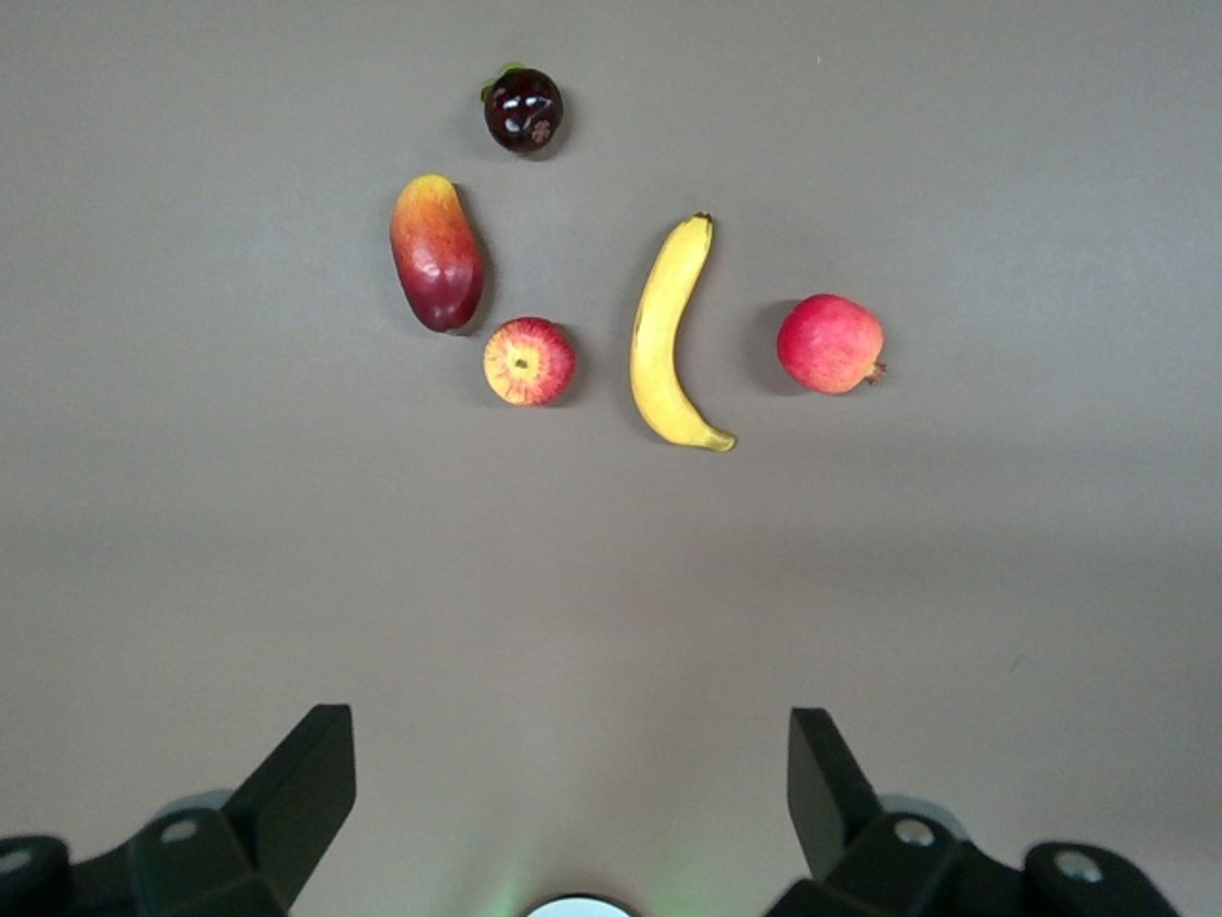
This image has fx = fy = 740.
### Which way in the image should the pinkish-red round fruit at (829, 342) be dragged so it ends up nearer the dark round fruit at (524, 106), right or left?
left

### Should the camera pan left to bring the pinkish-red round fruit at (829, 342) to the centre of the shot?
no

